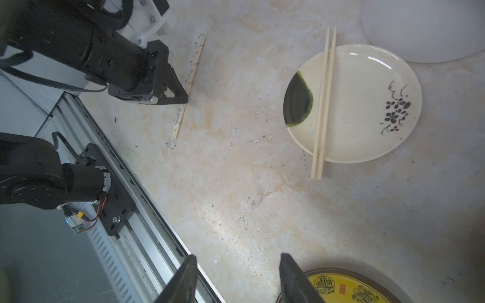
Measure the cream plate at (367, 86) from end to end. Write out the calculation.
True span ≈ 15.4 cm
Edge pixels: (312, 158), (390, 52)
Span in the image = √((390 - 312)² + (158 - 52)²) = 132 px
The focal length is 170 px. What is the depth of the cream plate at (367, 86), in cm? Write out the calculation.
Depth = focal length × true span / span in the image = 170 × 15.4 / 132 = 19.8 cm
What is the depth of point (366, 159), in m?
0.20
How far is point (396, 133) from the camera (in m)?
0.20
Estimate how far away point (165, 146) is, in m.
0.31
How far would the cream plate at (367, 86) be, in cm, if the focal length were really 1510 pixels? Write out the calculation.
Depth = focal length × true span / span in the image = 1510 × 15.4 / 132 = 176.2 cm
